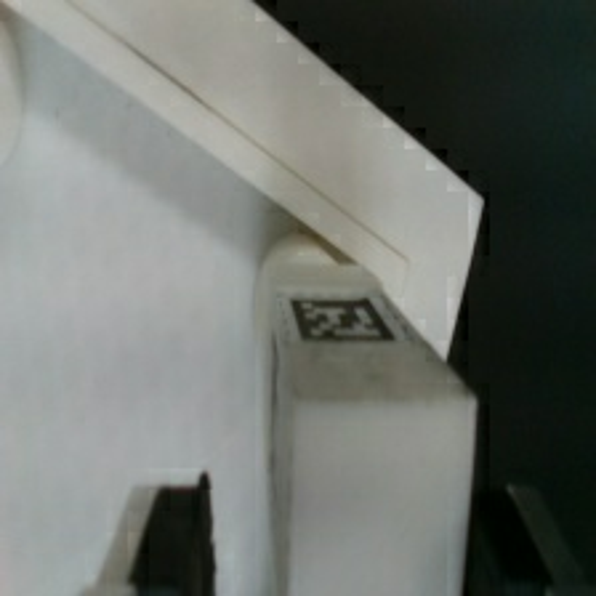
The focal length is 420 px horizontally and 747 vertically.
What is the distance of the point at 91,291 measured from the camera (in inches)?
5.69

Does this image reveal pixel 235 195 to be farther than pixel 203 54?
Yes

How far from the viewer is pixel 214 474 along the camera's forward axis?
0.160m

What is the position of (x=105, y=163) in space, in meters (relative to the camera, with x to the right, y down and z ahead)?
(-0.066, -0.024, 0.141)

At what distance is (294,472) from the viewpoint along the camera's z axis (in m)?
0.063

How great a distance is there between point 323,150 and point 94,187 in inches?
3.03

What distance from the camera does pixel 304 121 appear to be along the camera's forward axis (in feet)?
0.416

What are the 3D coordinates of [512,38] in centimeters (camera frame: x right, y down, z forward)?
(8.3, -5.7, 16.7)

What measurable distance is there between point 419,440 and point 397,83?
11.2cm

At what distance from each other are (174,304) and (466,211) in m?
0.103

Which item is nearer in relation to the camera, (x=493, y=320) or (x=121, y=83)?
(x=121, y=83)

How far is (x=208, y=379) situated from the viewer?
0.155m

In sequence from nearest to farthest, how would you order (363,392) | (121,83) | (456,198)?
1. (363,392)
2. (121,83)
3. (456,198)

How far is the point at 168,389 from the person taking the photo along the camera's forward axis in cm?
15.3

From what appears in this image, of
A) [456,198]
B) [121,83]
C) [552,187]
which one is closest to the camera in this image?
[121,83]

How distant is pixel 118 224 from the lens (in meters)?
0.144

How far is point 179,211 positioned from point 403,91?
0.285 feet

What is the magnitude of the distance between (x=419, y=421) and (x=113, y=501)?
0.419 feet

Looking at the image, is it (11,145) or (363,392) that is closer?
(363,392)

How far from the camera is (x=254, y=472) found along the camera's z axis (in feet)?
0.533

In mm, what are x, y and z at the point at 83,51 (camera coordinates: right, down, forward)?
(-59, -37, 115)

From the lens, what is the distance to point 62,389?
14.6 cm

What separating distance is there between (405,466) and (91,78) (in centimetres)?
12.3
